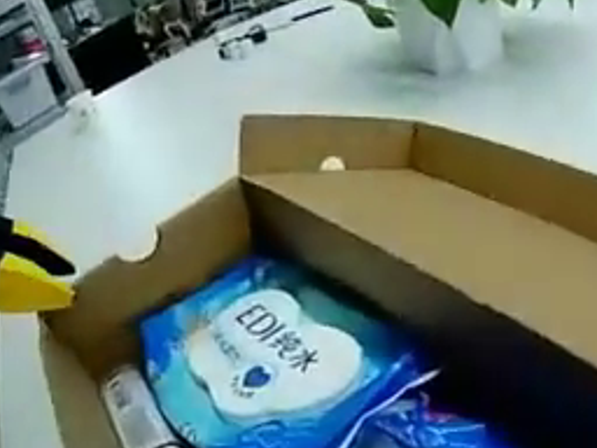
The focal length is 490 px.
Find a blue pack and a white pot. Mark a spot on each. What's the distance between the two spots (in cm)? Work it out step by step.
Blue pack: pixel (260, 365), depth ≈ 24.1 cm
White pot: pixel (441, 50), depth ≈ 55.0 cm
Offset across the image ≈ 38.4 cm
Depth offset = 55.0 − 24.1 = 30.9 cm
Distance = √(offset across the image² + depth offset²) = √(38.4² + 30.9²) = 49.3 cm
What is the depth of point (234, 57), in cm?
104.7
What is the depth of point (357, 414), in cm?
18.9
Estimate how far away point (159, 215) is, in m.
0.520
